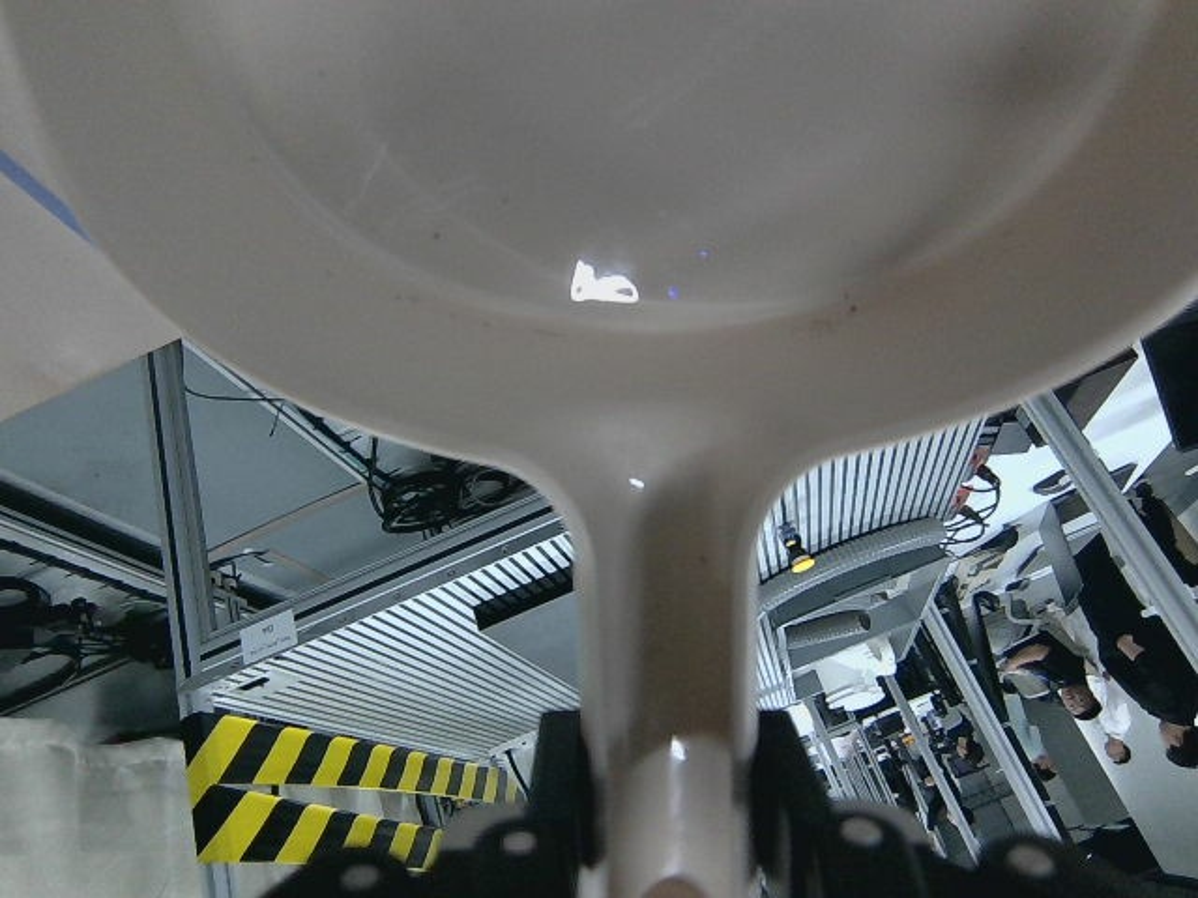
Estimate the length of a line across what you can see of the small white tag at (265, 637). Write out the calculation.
Physical size ≈ 8.0 cm
Opposite edges: (241, 647), (295, 626)
Size in the image = √((295 − 241)² + (647 − 626)²) = 58 px
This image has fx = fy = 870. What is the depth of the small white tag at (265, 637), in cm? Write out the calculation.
Depth = focal length × physical size ÷ size in the image = 870 × 8.0 ÷ 58 = 120.0 cm
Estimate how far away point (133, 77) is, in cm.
15.3
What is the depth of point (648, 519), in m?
0.146
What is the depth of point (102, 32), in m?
0.148
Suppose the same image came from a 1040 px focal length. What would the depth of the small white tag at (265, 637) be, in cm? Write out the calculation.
Depth = focal length × physical size ÷ size in the image = 1040 × 8.0 ÷ 58 = 143.4 cm
